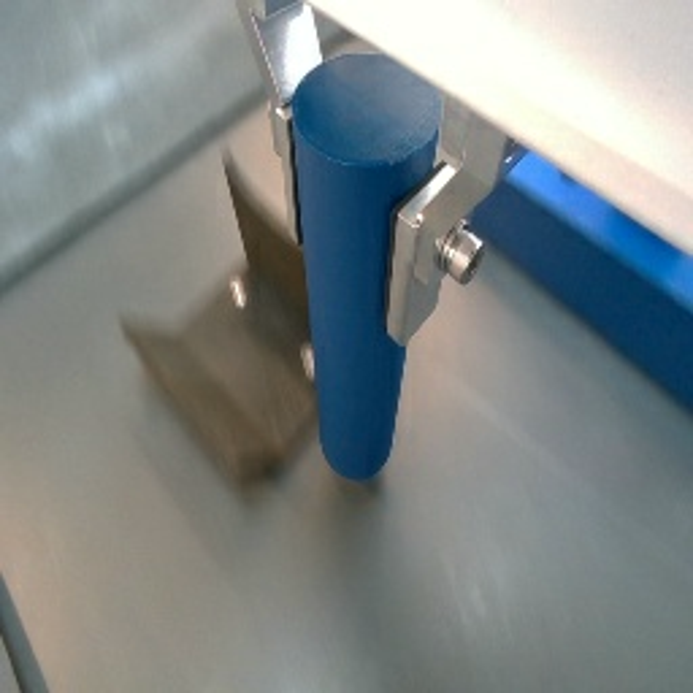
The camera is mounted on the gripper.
Guess how far the surface at (548, 82) is from the lens. Measure in centimeters. A rough figure will do. Number only.
7
Guess how far the surface at (494, 415) is from the lens. Measure in centimeters. A rough figure will do. Number only.
26
Guess how far the surface at (261, 285) is from the lens. Measure in centimeters. A rough figure will do. Number only.
32
Guess how far the surface at (448, 607) is from the lens. Measure in centimeters. A rough figure will do. Number only.
21
Guess how far the surface at (453, 469) is from the lens. Measure in centimeters. A rough figure will do. Number only.
25
